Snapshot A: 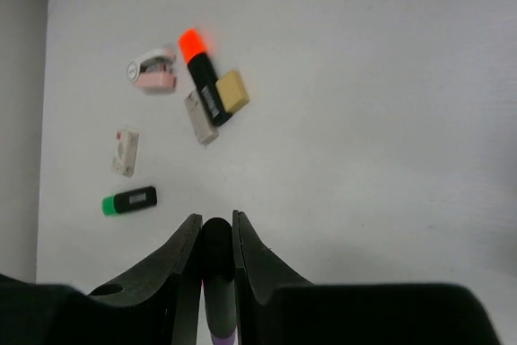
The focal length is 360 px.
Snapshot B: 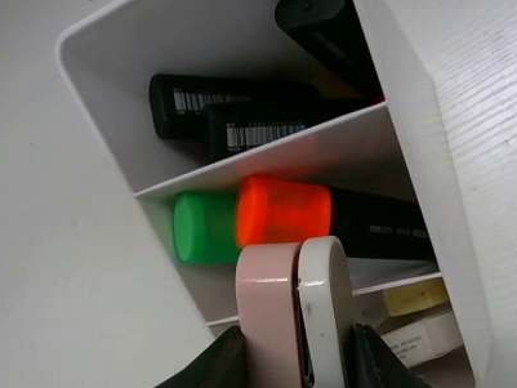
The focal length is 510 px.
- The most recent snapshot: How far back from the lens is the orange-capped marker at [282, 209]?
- About 183 mm
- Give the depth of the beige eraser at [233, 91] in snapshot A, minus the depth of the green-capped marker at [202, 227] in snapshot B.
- 143 mm
